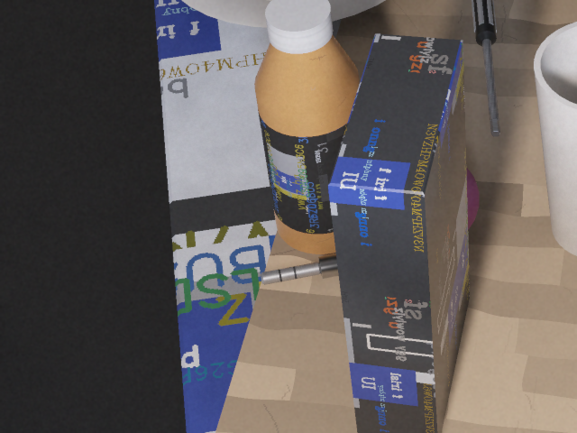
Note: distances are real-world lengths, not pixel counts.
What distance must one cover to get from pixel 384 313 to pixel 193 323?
0.155 metres

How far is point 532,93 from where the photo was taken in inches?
33.06

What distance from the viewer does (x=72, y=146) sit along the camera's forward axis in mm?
2225

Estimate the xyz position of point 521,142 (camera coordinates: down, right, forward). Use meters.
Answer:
(-0.040, 0.125, 0.814)

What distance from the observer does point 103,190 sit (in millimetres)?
2153

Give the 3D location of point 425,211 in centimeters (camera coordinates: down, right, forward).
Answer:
(-0.2, 5.2, 57.3)

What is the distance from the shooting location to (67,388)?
191.1 centimetres

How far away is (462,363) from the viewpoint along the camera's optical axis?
0.715 metres

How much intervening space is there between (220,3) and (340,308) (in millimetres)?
244

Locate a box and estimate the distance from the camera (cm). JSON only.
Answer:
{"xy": [403, 232], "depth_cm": 58.4}

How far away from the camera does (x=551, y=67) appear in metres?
0.714

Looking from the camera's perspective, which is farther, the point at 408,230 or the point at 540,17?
the point at 540,17

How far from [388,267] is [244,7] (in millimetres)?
339

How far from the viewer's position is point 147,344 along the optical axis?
1.948 m

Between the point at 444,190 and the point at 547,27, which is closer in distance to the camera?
the point at 444,190

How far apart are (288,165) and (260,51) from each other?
0.175m

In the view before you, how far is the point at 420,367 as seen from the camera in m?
0.643

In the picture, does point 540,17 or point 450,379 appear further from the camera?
point 540,17
